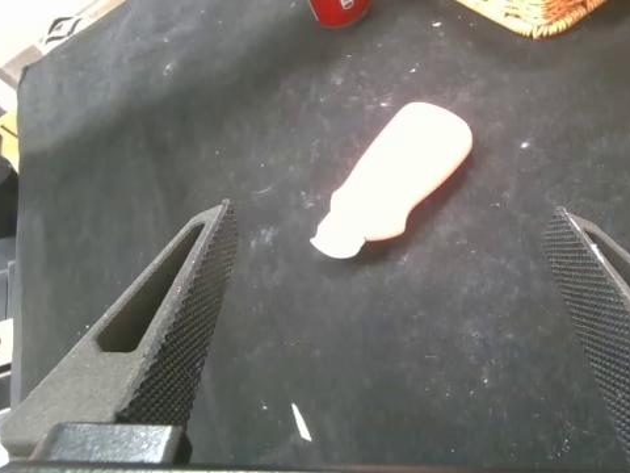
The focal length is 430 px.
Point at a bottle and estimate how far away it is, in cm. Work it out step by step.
Location: (400, 172)
Opposite edges: (328, 255), (450, 112)
Span in the image = sqrt((450 - 328)^2 + (255 - 112)^2) = 188 px
Actual span: about 11.8 cm
Depth = focal length * actual span / span in the image = 430 * 11.8 / 188 = 27.0 cm
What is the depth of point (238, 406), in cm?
24.6
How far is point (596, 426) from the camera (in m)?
0.183
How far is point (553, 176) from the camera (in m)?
0.251
